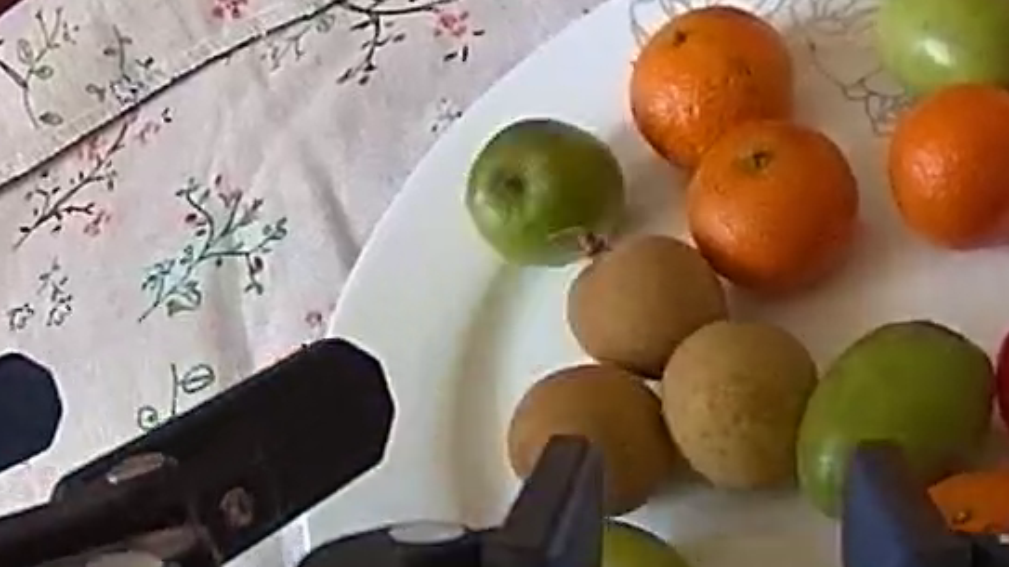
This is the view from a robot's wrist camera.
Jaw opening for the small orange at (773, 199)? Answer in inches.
Roughly 1.2 in.
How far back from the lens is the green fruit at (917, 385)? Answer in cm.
Maybe 21.0 cm.
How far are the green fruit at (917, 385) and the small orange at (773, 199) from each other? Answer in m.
Looks like 0.050 m.
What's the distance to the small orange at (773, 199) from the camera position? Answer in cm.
24.7 cm or so.
